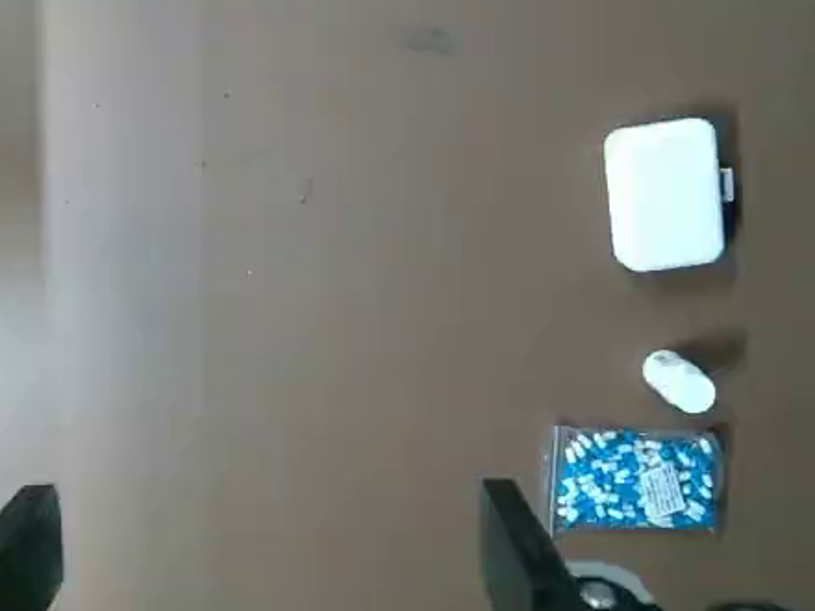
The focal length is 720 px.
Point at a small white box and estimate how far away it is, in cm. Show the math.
Location: (660, 163)
Opposite edges: (659, 123), (672, 267)
Size in the image = sqrt((672 - 659)^2 + (267 - 123)^2) = 145 px
Physical size: about 10.6 cm
Depth = focal length * physical size / size in the image = 720 * 10.6 / 145 = 52.6 cm
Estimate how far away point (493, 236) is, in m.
0.56
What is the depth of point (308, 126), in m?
0.56
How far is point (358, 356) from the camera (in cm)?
58.3
